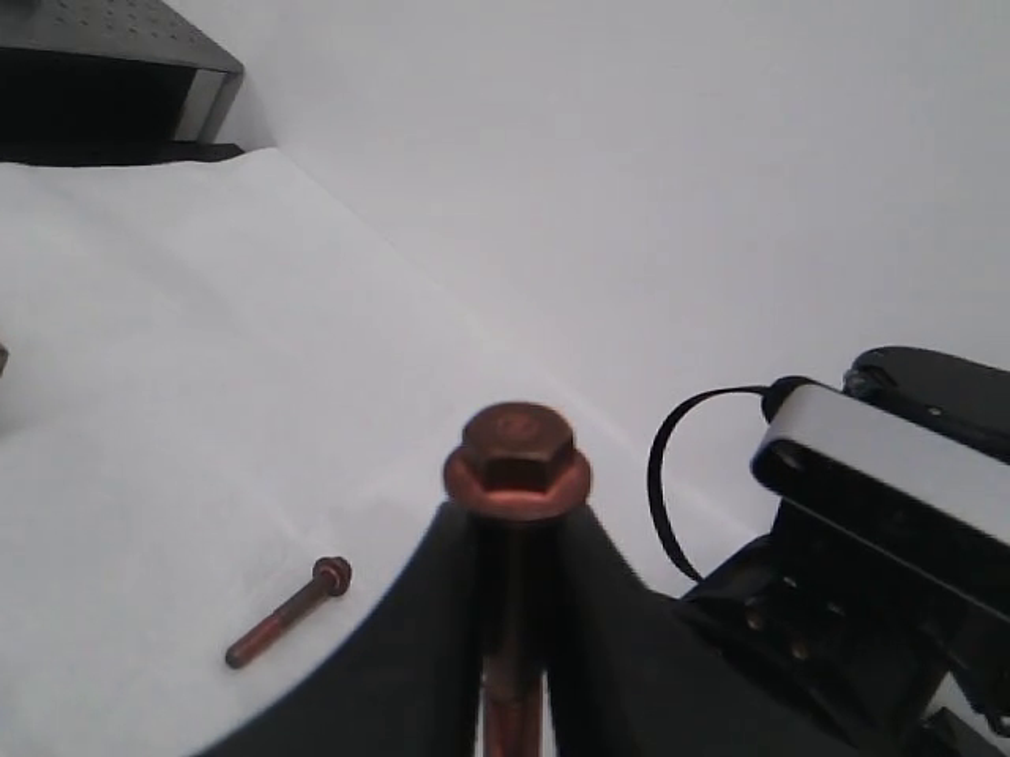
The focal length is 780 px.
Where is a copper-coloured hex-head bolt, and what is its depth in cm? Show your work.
Pixel: (516, 469)
Endpoints: (447, 462), (586, 462)
Span in pixels = 586 − 447 = 139 px
Physical span ≈ 1.8 cm
Depth = focal length × physical span ÷ span in pixels = 780 × 1.8 ÷ 139 = 10.1 cm
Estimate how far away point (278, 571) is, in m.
0.371
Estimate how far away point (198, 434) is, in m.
0.410
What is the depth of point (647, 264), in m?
0.658
